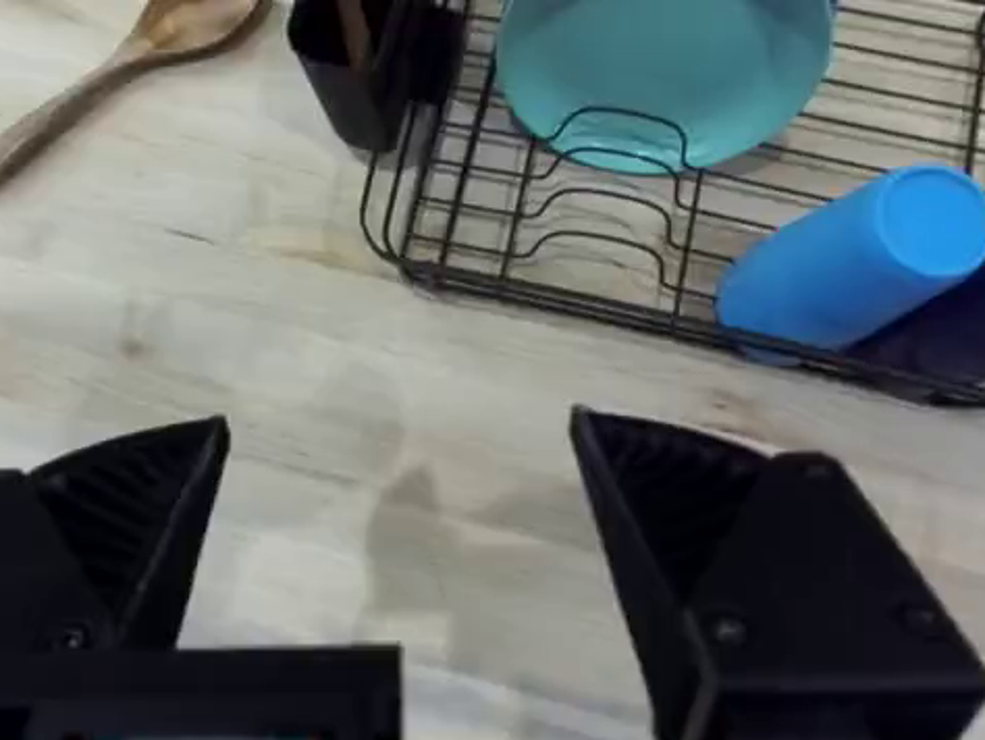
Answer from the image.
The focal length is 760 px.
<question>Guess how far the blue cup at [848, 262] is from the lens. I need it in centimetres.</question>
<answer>About 34 cm from the camera.</answer>
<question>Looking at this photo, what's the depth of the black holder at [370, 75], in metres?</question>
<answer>0.40 m.</answer>
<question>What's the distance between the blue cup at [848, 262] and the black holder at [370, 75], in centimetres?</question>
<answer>roughly 25 cm</answer>
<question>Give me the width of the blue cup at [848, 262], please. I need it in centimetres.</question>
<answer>7 cm wide.</answer>
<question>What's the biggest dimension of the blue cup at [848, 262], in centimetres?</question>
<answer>That's around 14 cm.</answer>
